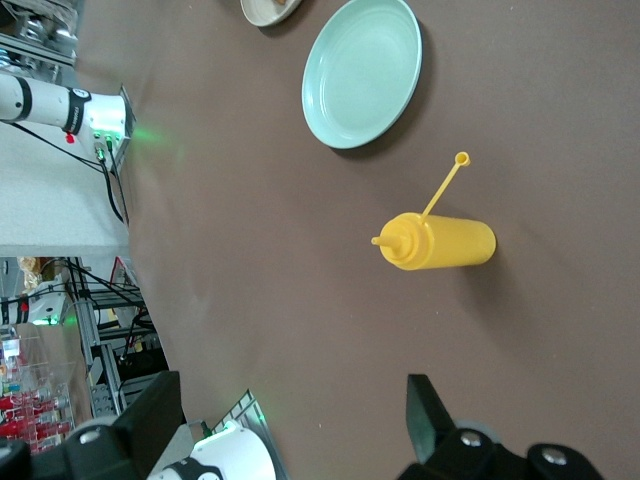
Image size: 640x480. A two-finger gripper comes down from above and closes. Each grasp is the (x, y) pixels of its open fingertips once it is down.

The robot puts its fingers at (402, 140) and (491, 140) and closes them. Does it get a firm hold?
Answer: No

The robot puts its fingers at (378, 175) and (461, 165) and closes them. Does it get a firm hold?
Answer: No

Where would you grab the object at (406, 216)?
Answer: [[411, 275], [428, 185]]

